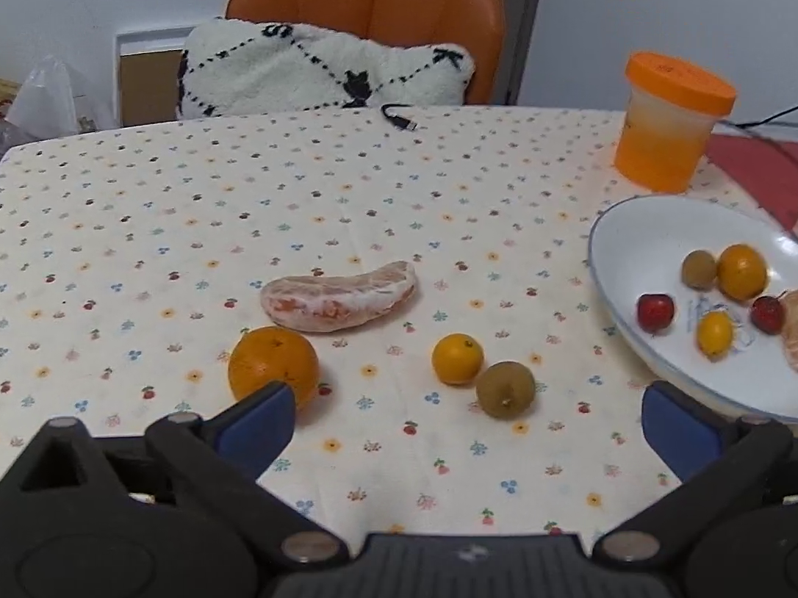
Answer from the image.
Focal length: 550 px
Look at the kiwi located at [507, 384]: is the orange-lidded tub located at [679, 103] to its left or its right in the photo?
right
Taking the large orange located at [266, 355] as the fixed target, in which direction, right or left, must the orange-lidded tub located at [679, 103] travel within the frame?
left
Does sliding the orange-lidded tub located at [679, 103] across to the large orange located at [266, 355] bring it closer to the camera or take it farther from the camera?
closer
Judging by the image, which way, down or up, should the large orange located at [266, 355] go to reach the orange-lidded tub located at [679, 103]?
up
